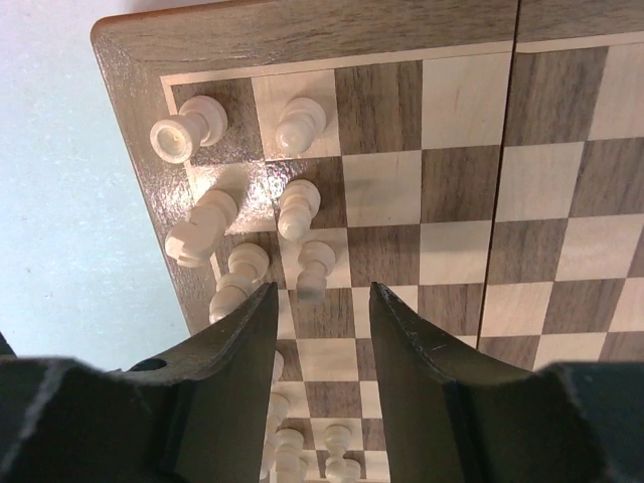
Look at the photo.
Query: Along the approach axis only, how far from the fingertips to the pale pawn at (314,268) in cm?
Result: 1.3 cm.
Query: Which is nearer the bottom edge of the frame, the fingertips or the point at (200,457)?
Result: The point at (200,457).
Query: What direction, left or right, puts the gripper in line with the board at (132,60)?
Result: Left.
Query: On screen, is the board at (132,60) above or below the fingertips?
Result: Above.
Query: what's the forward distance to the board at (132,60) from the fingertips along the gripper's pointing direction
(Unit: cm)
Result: 5.6 cm.
